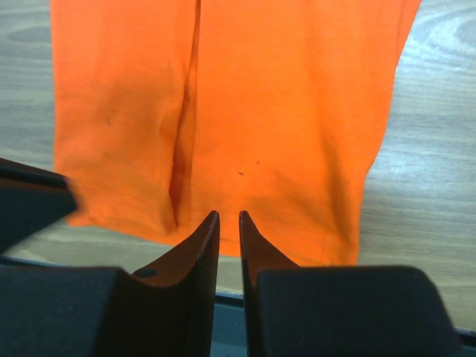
Question: If the end effector travels 1 inch straight along where it's pointed, does it stop short of the orange cloth seen at 227,107? True or false?
Answer: true

Question: aligned with the orange cloth seen at 227,107 within 0.3 inches? True or false?
Answer: false

